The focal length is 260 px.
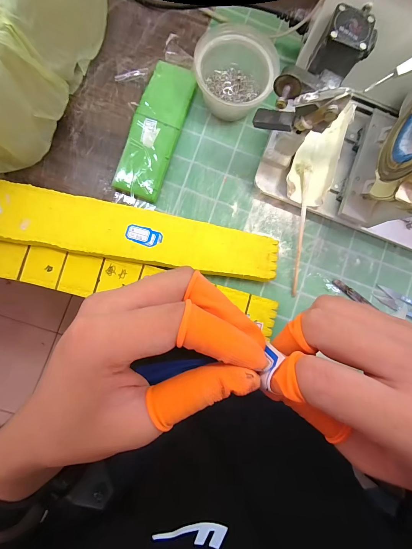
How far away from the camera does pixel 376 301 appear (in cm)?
34.8

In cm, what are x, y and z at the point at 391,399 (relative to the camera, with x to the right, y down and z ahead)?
(7.6, 5.1, 10.8)

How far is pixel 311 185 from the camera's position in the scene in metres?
0.33

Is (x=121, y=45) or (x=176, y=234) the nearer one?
(x=176, y=234)

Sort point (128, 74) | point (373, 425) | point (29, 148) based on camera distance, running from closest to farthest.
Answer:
1. point (373, 425)
2. point (29, 148)
3. point (128, 74)

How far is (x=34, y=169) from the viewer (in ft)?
1.07

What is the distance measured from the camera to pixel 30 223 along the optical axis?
0.30m

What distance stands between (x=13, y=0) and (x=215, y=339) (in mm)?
353

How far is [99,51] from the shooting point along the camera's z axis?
346 millimetres

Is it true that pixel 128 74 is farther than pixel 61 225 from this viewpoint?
Yes

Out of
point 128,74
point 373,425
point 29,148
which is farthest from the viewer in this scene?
point 128,74

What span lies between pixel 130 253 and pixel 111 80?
0.24 m

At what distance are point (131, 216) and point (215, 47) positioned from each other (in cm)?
22.5

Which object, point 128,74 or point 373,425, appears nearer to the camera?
point 373,425

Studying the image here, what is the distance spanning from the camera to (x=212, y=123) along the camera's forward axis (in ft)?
1.16

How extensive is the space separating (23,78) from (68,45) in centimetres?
8.4

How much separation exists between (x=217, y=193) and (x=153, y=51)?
0.22 meters

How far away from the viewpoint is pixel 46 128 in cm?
30.4

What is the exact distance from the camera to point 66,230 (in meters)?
0.30

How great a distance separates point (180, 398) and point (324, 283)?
0.912ft

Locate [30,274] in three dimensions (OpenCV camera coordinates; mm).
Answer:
(-204, 0, 303)

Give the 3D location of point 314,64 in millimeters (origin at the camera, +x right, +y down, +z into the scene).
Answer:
(119, -230, 287)

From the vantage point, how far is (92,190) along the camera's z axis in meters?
0.33
